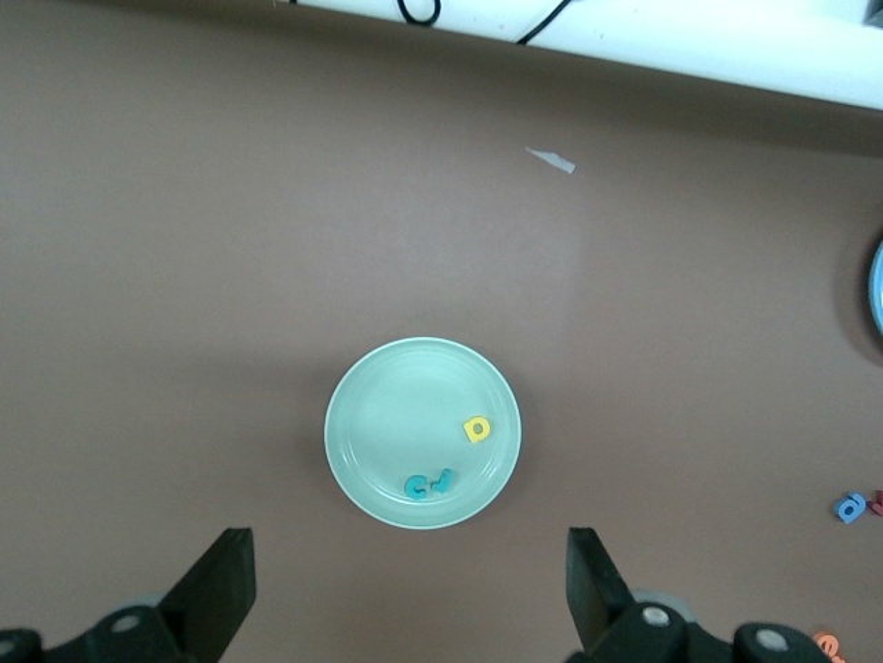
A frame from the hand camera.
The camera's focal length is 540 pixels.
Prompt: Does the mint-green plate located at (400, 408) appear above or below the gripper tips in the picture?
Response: above

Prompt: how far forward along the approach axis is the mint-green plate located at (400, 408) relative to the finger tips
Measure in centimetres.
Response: 39.0

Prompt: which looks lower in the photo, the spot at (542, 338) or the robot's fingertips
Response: the robot's fingertips

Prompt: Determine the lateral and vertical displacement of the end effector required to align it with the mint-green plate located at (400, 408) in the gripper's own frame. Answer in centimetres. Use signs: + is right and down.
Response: -3.7, 4.5

